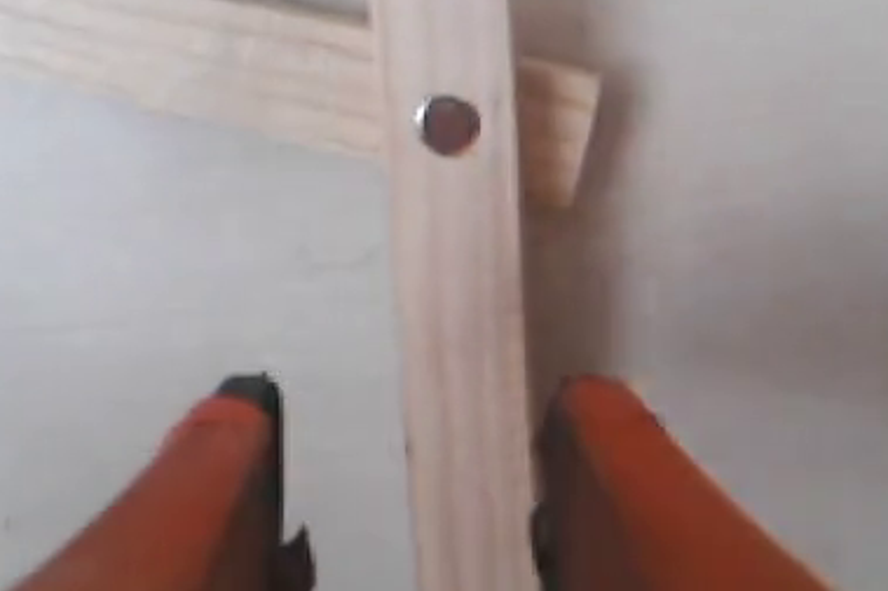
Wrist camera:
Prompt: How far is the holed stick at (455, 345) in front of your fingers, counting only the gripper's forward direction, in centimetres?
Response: Approx. 2.6 cm

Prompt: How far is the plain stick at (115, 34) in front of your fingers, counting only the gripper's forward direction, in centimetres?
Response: Approx. 5.3 cm

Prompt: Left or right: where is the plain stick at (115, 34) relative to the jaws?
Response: Left

